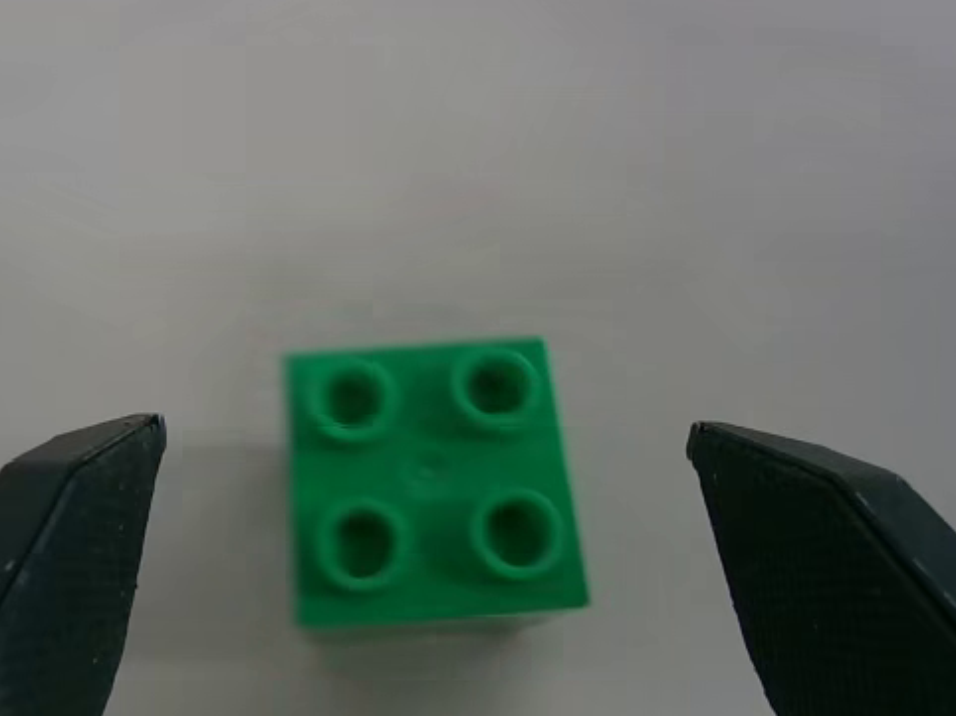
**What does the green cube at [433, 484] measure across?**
~3.5 centimeters

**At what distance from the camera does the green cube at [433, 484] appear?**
~9.9 centimeters

